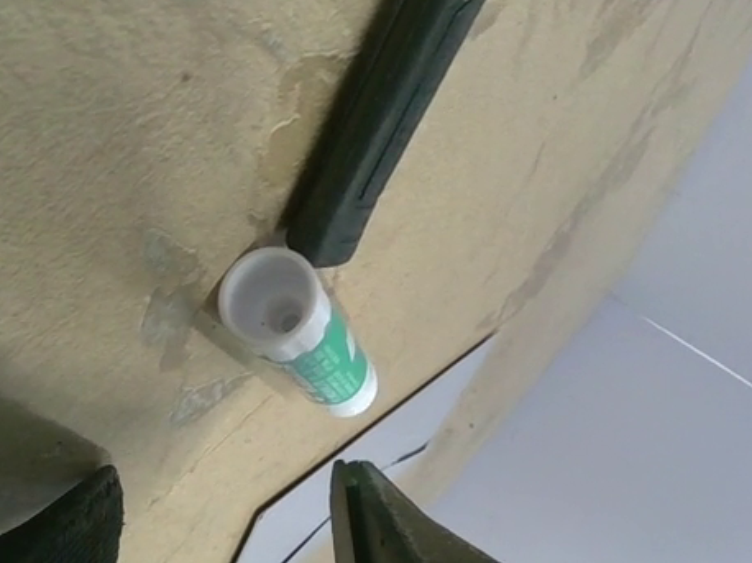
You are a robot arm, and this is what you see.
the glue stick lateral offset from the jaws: 0.4 in to the right
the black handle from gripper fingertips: 3.7 in
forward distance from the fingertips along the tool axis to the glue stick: 0.5 in
